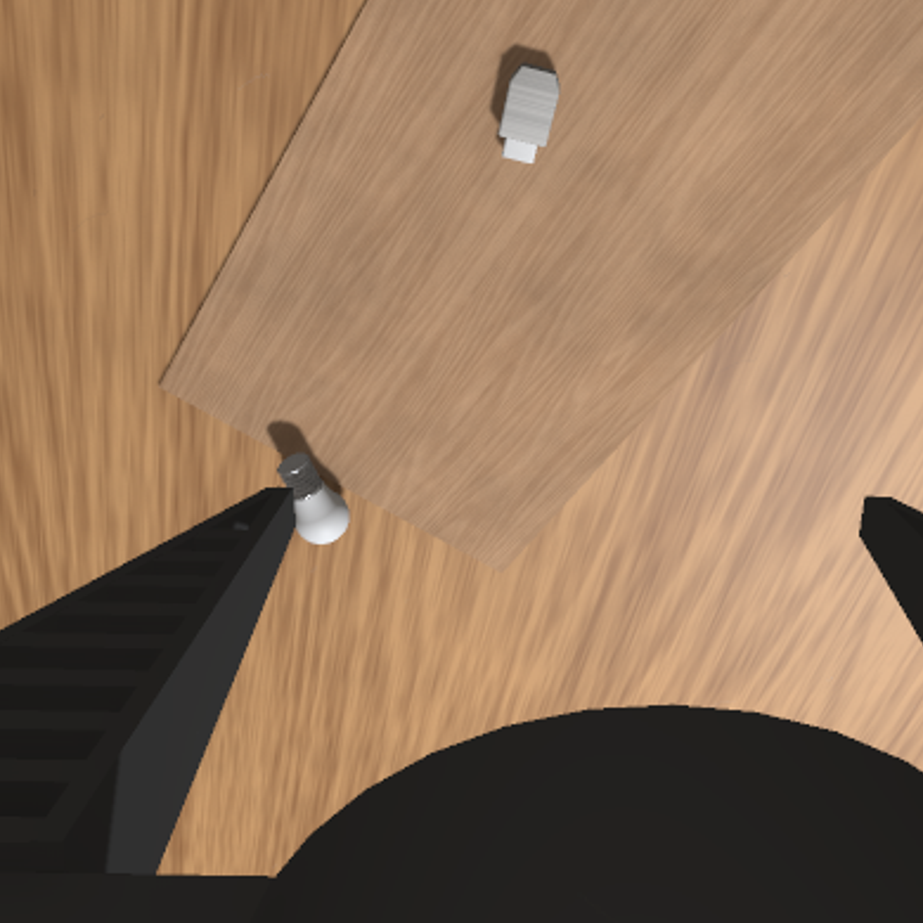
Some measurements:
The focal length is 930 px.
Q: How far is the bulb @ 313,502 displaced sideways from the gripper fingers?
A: The arm's lateral step to align the jaws with the bulb @ 313,502 is 110 mm left.
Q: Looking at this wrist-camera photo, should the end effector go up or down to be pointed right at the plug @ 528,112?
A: To aim directly at the plug @ 528,112, the end effector must shift, in its own camera frame, up.
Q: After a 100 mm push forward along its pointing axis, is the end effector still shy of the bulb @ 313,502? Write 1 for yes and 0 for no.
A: 1
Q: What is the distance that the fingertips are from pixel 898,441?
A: The Euclidean distance from the gripper fingertips to pixel 898,441 is 339 mm.
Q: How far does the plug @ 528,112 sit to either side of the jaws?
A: Seen from the wrist camera, the plug @ 528,112 is offset from the fingertips by 6 mm left.
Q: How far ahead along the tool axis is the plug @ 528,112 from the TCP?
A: Only counting the approach direction, the plug @ 528,112 is forward of the fingertip plane by 241 mm.
